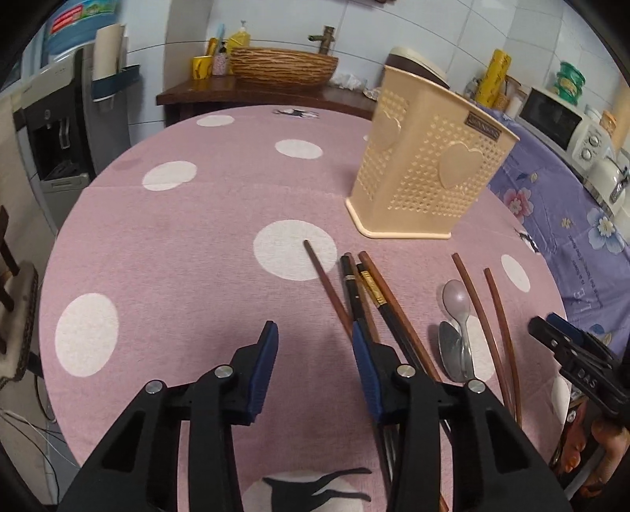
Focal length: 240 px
**Question:** Report the point-to-point distance between the round table at (165, 244) and the point at (325, 116). (in centimetres) A rough figure will do. Tell me briefly.
**Answer:** Best guess: 47 centimeters.

**Question:** Does the point at (257, 127) appear closer to the camera than the round table at (165, 244) in this picture?
**Answer:** no

**Question:** Estimate the camera's range to the point at (486, 94). (in centimetres) A rough figure will do. Tell me briefly.
**Answer:** About 72 centimeters.

**Question:** Quick one: the point at (325, 116) or the point at (230, 388), which is farther out from the camera? Answer in a sentence.
**Answer:** The point at (325, 116) sits farther back.

**Question:** Need to know the nearer one: the point at (363, 448) or the point at (213, 390). Tell me briefly.
**Answer:** The point at (213, 390).

